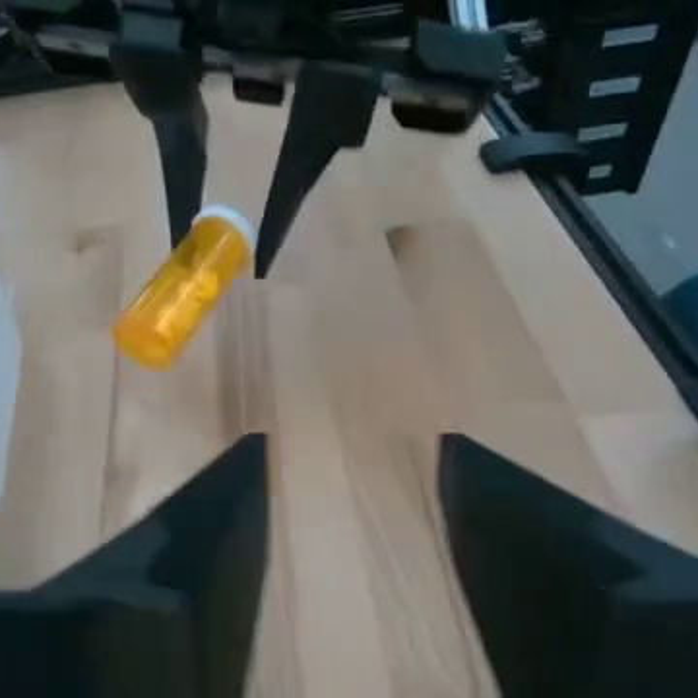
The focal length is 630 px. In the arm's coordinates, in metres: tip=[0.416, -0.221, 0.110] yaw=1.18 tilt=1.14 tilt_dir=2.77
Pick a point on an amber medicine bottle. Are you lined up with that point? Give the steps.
Amber medicine bottle: pixel (154, 328)
Spot straight below the gripper: (355, 681)
Offset right in the image ≈ -0.061 m
Offset up in the image ≈ 0.086 m
Image right, in the arm's axes = (cos(yaw), sin(yaw)) = (cos(1.18), sin(1.18)) = (0.381, 0.925)
Image up, in the arm's axes = (-sin(yaw), cos(yaw)) = (-0.925, 0.381)
Move = offset right · image right + offset up · image up = -0.061 · (0.381, 0.925) + 0.086 · (-0.925, 0.381) = (-0.103, -0.024) m
Goal = tip + move = (0.416, -0.221) + (-0.103, -0.024) = (0.313, -0.245) m
Distance to move = √((-0.103)² + (-0.024)²) = 0.106 m
Lined up (within 0.02 m)? 0.106 ≥ 0.02, so no
